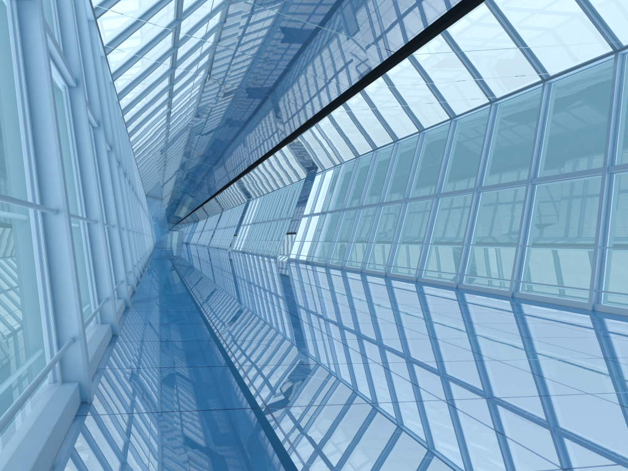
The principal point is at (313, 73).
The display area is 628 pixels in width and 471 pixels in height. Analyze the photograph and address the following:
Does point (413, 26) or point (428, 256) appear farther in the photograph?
point (428, 256)

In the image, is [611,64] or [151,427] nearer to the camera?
[151,427]

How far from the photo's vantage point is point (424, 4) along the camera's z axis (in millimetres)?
6266

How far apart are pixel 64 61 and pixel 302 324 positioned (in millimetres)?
3584

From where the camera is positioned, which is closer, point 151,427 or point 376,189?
point 151,427

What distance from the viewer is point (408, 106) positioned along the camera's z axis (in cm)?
1211

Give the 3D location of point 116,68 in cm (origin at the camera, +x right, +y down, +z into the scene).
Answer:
(-446, -12, 1174)

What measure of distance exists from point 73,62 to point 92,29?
444 centimetres

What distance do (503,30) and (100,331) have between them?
599 cm

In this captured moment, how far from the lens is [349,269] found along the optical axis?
1835 centimetres

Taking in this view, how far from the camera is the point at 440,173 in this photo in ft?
47.9

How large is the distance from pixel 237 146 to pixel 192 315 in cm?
1116

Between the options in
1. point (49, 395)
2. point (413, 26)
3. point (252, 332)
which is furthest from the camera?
point (49, 395)

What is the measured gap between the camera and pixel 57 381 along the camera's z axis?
154ft

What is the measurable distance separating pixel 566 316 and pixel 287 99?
626 cm

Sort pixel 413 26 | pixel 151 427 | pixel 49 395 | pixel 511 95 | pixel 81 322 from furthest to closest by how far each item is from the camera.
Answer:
pixel 49 395 → pixel 511 95 → pixel 413 26 → pixel 81 322 → pixel 151 427

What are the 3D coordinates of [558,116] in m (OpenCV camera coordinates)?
(21.79, 3.79, 46.30)

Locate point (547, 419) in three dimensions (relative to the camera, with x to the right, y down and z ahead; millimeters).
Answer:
(1205, 1784, 2682)

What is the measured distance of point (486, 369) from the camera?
3.75 metres

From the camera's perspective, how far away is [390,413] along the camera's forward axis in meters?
2.68

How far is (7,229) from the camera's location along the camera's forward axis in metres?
16.1

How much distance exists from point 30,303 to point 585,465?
15366 millimetres

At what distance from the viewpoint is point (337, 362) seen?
3.79 m
